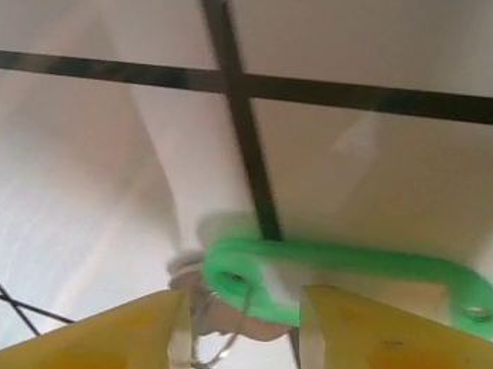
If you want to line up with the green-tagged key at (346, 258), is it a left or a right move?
right

